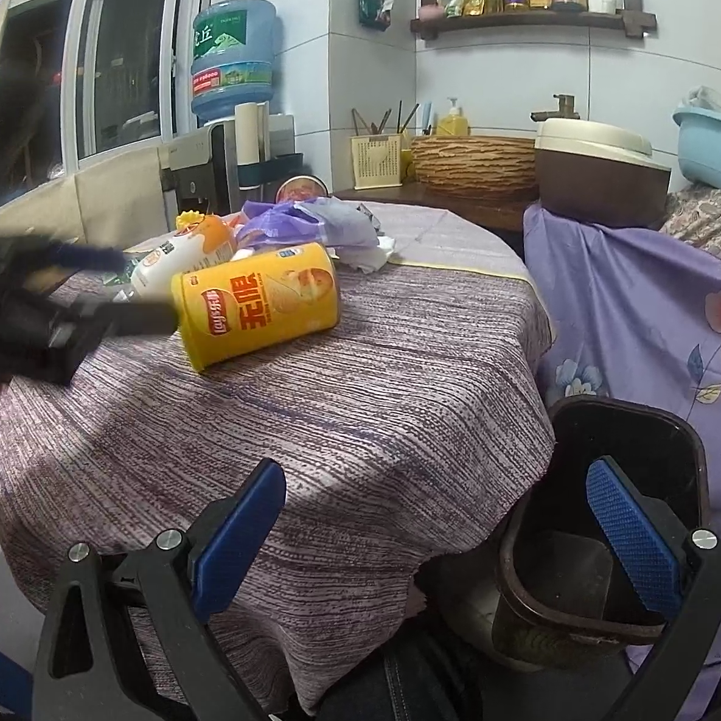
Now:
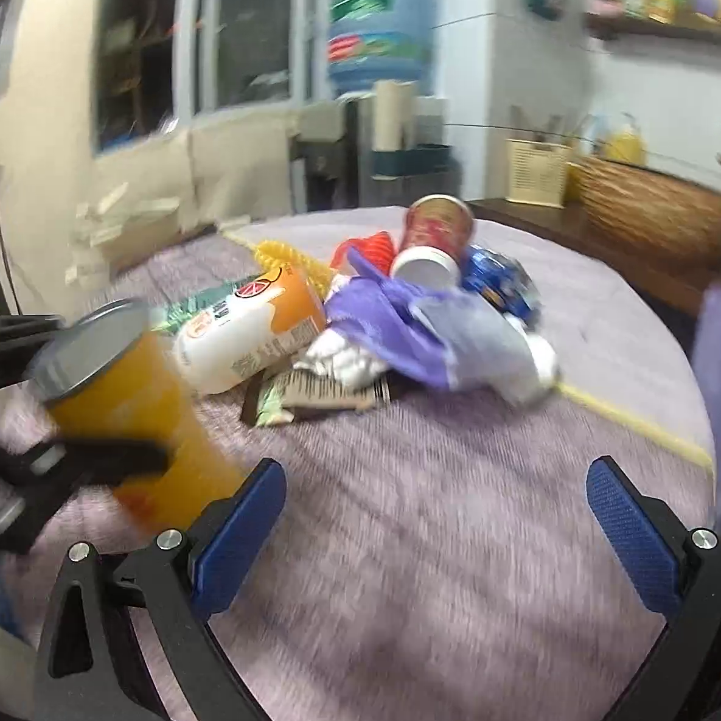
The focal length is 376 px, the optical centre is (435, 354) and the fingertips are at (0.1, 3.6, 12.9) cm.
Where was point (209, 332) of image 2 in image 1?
[159, 260]
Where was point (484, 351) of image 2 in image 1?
[345, 224]
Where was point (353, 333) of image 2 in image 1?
[257, 243]
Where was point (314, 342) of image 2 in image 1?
[231, 258]
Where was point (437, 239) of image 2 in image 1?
[302, 197]
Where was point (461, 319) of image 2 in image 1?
[328, 208]
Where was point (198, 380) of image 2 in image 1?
[154, 293]
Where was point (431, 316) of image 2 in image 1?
[307, 207]
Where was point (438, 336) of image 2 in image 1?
[314, 216]
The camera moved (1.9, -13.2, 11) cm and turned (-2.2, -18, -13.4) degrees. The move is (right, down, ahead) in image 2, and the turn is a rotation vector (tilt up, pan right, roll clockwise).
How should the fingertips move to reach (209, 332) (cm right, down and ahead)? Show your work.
Same point in image 1: (159, 260)
Lens distortion: too large to triangulate
Depth ≈ 22.1 cm
Right of the camera ≈ -15.3 cm
Down from the camera ≈ -1.5 cm
Offset = (right, down, depth) - fingertips = (-15.3, -1.5, 22.1) - (0.1, 3.6, 12.9) = (-15.4, -5.1, 9.2) cm
Between the fingers? no
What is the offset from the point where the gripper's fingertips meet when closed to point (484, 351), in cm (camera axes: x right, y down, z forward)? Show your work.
Same point in image 1: (345, 224)
Lens distortion: too large to triangulate
Depth ≈ 20.1 cm
Right of the camera = (x - centre x) * depth / focal length = (484 - 435) * 20.1 / 376 = 2.6 cm
Down from the camera = (y - centre y) * depth / focal length = (351 - 354) * 20.1 / 376 = -0.2 cm
Offset = (right, down, depth) - fingertips = (2.6, -0.2, 20.1) - (0.1, 3.6, 12.9) = (2.5, -3.8, 7.2) cm
Between the fingers? no
